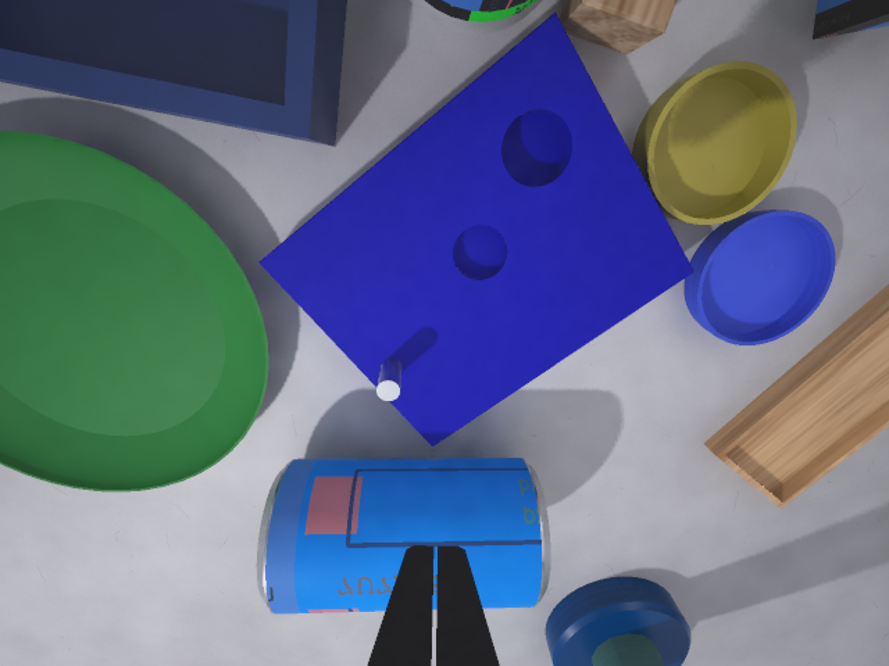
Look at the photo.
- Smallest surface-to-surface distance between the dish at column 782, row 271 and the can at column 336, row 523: 0.11 m
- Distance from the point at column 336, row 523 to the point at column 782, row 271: 0.23 m
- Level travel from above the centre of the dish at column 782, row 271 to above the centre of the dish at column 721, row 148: 0.07 m
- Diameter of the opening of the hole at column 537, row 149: 0.03 m
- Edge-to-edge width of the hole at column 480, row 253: 0.02 m
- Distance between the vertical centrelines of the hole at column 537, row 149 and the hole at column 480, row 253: 0.04 m
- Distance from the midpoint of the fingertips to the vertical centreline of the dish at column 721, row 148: 0.15 m
